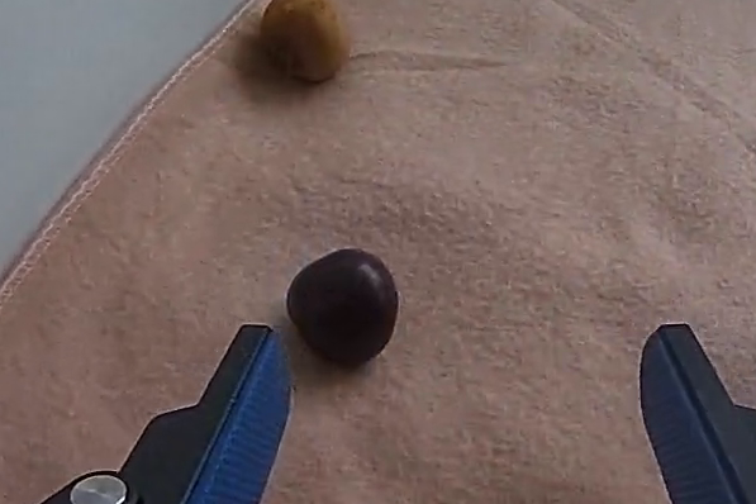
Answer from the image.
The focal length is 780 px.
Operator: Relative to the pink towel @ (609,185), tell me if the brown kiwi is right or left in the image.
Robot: left
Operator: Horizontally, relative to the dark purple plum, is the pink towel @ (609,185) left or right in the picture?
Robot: right
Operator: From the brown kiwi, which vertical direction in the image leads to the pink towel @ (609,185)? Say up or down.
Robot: down
